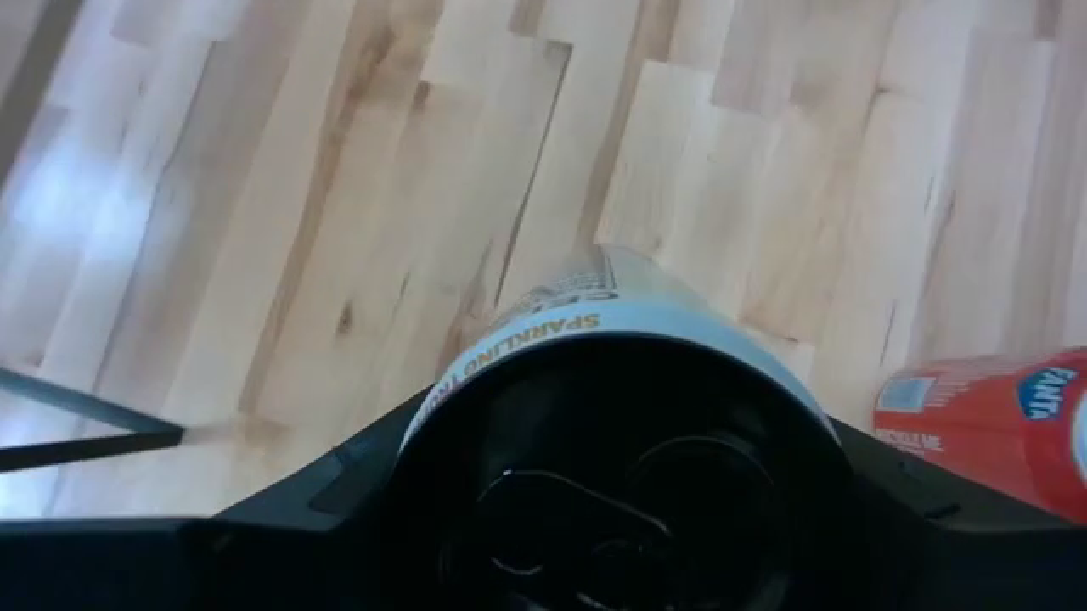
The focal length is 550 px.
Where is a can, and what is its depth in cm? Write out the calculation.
Location: (620, 477)
Edge pixels: (408, 428), (831, 428)
Size in the image = 831 - 408 = 423 px
Real size ≈ 5.5 cm
Distance from the camera = focal length * real size / size in the image = 550 * 5.5 / 423 = 7.2 cm
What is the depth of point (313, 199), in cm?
33.3
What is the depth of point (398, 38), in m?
0.344
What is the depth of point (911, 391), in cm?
25.3
